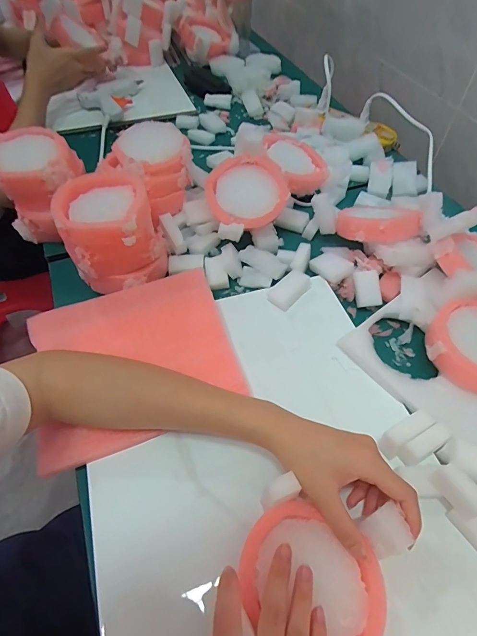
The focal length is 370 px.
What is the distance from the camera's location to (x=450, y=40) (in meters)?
0.668

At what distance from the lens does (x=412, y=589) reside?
0.893ft

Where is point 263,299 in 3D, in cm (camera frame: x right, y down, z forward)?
(3.0, -2.2, 43.7)

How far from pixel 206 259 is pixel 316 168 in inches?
8.62

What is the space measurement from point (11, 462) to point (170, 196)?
3.233 feet

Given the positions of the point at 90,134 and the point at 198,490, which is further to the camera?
the point at 90,134

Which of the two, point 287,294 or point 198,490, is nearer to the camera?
point 198,490

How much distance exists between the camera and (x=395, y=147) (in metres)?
0.652

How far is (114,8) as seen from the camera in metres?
0.809

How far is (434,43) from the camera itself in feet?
2.312

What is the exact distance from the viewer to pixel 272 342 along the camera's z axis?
0.418 m

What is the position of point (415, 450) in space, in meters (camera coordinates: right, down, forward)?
(0.151, 0.113, 0.318)

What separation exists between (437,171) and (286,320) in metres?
0.574

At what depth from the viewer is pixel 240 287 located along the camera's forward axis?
0.460m

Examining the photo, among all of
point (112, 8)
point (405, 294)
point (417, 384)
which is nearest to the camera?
point (417, 384)

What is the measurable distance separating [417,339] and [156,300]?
29.4cm

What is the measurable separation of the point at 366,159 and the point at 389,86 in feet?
1.032

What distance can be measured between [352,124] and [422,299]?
0.385 m

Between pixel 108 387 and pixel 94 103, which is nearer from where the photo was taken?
pixel 108 387

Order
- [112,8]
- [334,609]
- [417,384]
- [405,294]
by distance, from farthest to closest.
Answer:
[112,8] > [405,294] > [417,384] > [334,609]

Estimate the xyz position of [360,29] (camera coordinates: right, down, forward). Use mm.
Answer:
(279, -659, 853)

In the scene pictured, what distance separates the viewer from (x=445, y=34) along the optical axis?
678mm

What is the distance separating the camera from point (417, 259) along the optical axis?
446mm
